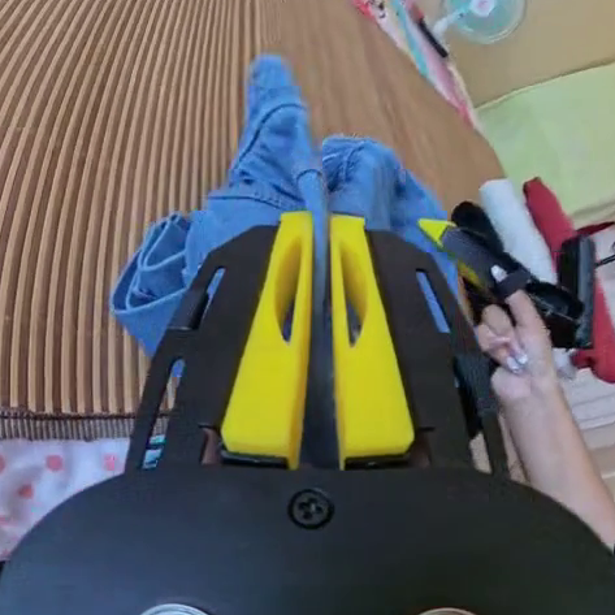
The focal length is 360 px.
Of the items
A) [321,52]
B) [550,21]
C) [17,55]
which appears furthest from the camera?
[550,21]

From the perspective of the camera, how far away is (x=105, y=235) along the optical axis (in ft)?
0.663

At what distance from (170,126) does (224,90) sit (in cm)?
9.0

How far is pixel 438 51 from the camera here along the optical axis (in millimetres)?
1380

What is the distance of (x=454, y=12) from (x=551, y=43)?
1.059 meters

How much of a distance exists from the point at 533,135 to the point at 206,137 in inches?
104.23

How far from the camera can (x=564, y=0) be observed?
130.0cm

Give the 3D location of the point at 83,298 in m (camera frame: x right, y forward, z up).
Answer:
(-0.126, 0.187, 0.000)

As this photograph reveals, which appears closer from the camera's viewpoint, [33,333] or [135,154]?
[33,333]

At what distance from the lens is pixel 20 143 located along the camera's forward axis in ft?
0.539

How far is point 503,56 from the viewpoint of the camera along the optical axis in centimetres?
180.2

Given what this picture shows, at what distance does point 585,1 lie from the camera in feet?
4.178

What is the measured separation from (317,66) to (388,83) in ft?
0.986

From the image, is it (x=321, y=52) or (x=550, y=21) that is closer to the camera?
(x=321, y=52)

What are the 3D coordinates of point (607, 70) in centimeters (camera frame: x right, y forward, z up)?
(223.7, 171.5, 160.3)

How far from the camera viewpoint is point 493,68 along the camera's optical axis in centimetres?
190.7

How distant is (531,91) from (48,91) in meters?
2.976

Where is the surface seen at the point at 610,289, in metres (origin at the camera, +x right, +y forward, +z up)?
(2.200, 2.128, 0.011)

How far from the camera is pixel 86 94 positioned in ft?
0.652

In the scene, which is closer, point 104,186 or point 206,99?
point 104,186

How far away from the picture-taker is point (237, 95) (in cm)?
31.4

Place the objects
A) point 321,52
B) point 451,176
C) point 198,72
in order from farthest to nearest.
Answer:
point 451,176
point 321,52
point 198,72

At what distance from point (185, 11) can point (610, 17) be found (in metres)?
2.817
